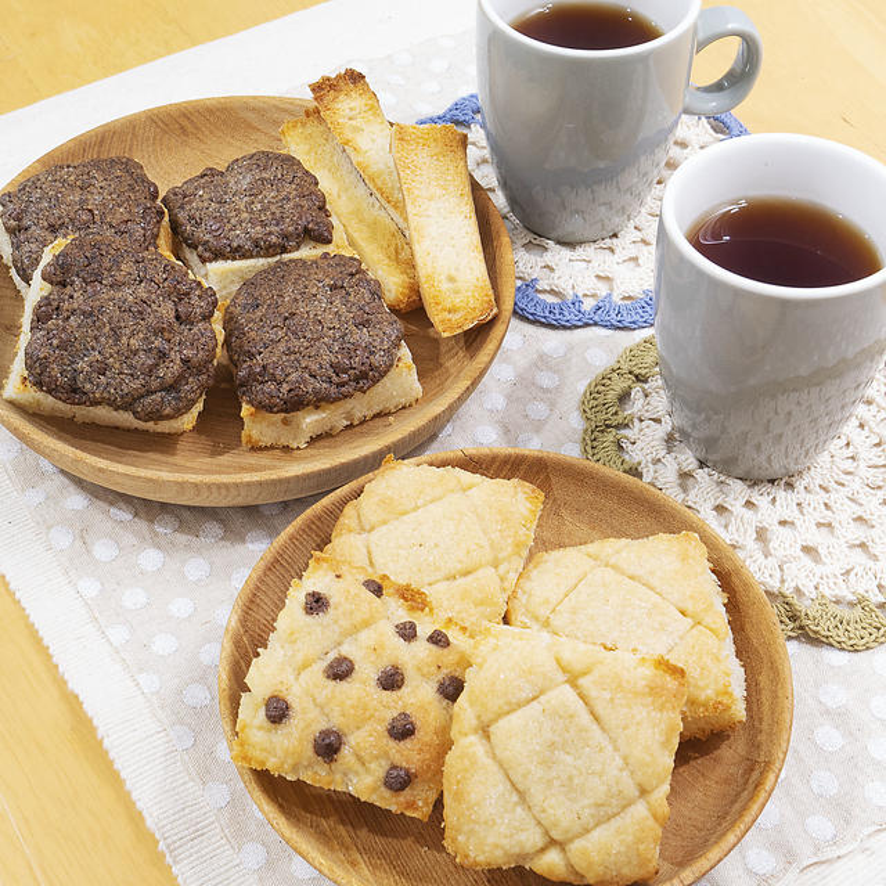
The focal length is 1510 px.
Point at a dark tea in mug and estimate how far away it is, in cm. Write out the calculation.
Position in the image: (785, 242)
Opposite edges: (690, 229), (881, 259)
Apparent size = sqrt((881 - 690)**2 + (259 - 229)**2) = 193 px
Actual size ~ 6.2 cm
Distance from the camera = focal length * actual size / apparent size = 1510 * 6.2 / 193 = 48.5 cm
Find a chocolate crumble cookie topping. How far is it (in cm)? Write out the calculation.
Position in the image: (122, 331)
Opposite edges: (43, 278), (212, 378)
Apparent size = sqrt((212 - 43)**2 + (378 - 278)**2) = 196 px
Actual size ~ 6.7 cm
Distance from the camera = focal length * actual size / apparent size = 1510 * 6.7 / 196 = 51.6 cm
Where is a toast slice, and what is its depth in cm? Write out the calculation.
Position in the image: (442, 226)
Opposite edges: (422, 126), (464, 328)
Apparent size = sqrt((464 - 422)**2 + (328 - 126)**2) = 206 px
Actual size ~ 7.6 cm
Distance from the camera = focal length * actual size / apparent size = 1510 * 7.6 / 206 = 55.7 cm
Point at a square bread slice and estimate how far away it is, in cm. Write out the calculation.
Position in the image: (355, 690)
Opposite edges: (338, 562), (368, 800)
Apparent size = sqrt((368 - 338)**2 + (800 - 562)**2) = 240 px
Actual size ~ 6.9 cm
Distance from the camera = focal length * actual size / apparent size = 1510 * 6.9 / 240 = 43.4 cm
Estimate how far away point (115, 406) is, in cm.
50.9
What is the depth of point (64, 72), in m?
0.70
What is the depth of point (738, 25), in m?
0.55
